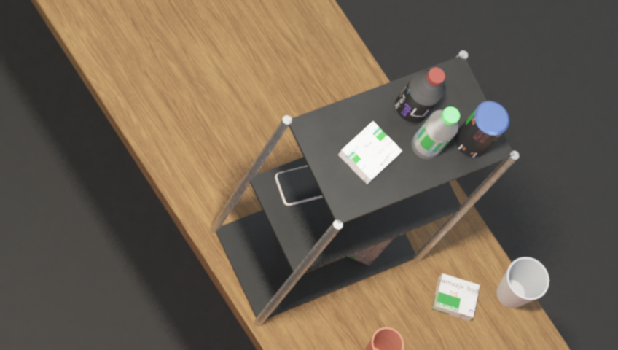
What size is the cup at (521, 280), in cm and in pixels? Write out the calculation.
Actual span ≈ 11.2 cm
Edge pixels: (497, 293), (545, 269)
Span in the image = sqrt((545 - 497)^2 + (293 - 269)^2) = 54 px
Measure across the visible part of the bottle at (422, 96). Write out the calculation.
Actual span ≈ 6.2 cm
Edge pixels: (407, 84), (434, 106)
Span in the image = sqrt((434 - 407)^2 + (106 - 84)^2) = 35 px
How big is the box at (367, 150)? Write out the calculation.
Actual span ≈ 7.5 cm
Edge pixels: (355, 138), (385, 167)
Span in the image = sqrt((385 - 355)^2 + (167 - 138)^2) = 42 px
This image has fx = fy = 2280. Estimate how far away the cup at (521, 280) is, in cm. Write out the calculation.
Depth = focal length * actual span / span in the image = 2280 * 11.2 / 54 = 472.9 cm
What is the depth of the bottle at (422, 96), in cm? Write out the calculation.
Depth = focal length * actual span / span in the image = 2280 * 6.2 / 35 = 403.9 cm
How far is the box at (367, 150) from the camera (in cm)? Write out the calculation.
Depth = focal length * actual span / span in the image = 2280 * 7.5 / 42 = 407.1 cm
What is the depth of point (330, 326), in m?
4.690
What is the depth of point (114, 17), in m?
4.808
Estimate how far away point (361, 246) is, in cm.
442.9
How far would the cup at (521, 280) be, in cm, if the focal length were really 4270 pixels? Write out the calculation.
Depth = focal length * actual span / span in the image = 4270 * 11.2 / 54 = 885.6 cm
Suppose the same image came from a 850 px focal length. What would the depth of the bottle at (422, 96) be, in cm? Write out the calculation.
Depth = focal length * actual span / span in the image = 850 * 6.2 / 35 = 150.6 cm
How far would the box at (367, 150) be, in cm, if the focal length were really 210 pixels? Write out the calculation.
Depth = focal length * actual span / span in the image = 210 * 7.5 / 42 = 37.5 cm
